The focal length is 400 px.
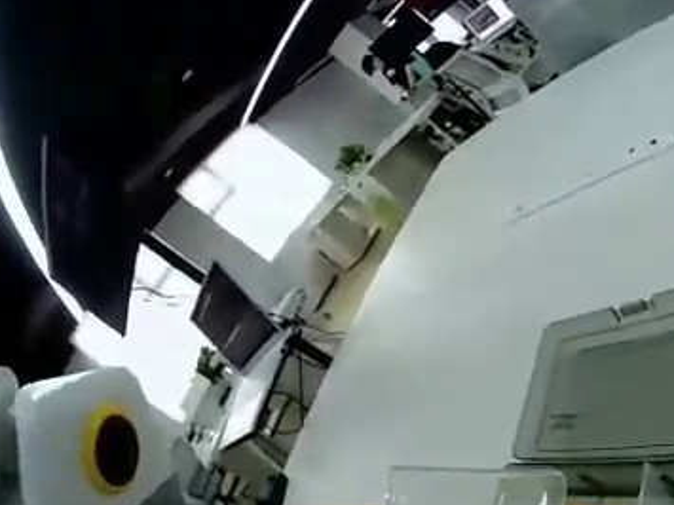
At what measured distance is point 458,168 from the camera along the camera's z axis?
1.053m

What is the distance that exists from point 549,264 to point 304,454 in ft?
1.830

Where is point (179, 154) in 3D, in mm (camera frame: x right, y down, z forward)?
(-1933, -1213, 4466)

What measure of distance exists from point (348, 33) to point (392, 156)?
2681mm

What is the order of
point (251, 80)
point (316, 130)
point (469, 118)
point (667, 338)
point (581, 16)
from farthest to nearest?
point (316, 130) > point (251, 80) > point (469, 118) > point (581, 16) > point (667, 338)

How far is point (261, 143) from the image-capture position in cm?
530.1

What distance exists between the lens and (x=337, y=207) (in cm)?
487.6

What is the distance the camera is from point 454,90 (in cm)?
393.1

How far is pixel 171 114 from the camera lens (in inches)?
147.79

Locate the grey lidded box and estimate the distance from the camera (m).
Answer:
(638, 395), 0.185 m

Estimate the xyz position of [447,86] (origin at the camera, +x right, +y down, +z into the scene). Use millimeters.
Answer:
(1051, -1839, 3986)

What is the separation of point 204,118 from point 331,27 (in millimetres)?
2257

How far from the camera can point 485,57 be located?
1.935 m

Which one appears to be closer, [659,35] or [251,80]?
[659,35]

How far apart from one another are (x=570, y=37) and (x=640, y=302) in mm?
982

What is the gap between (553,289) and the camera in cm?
37.1

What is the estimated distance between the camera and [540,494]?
0.293 ft

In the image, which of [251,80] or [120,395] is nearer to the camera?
[120,395]
